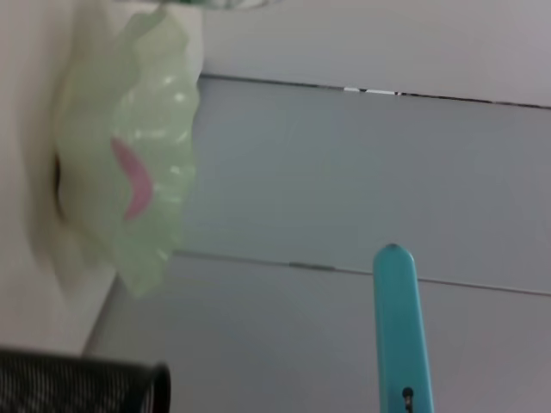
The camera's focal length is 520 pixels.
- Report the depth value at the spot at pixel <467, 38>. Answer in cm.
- About 78.0 cm
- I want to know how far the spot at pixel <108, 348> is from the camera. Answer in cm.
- About 45.3 cm
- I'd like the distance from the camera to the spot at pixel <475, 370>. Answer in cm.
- About 46.2 cm
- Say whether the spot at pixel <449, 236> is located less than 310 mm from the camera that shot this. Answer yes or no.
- No
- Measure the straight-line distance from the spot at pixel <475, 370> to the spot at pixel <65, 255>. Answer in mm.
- About 353 mm
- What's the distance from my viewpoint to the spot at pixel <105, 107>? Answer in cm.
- About 30.3 cm
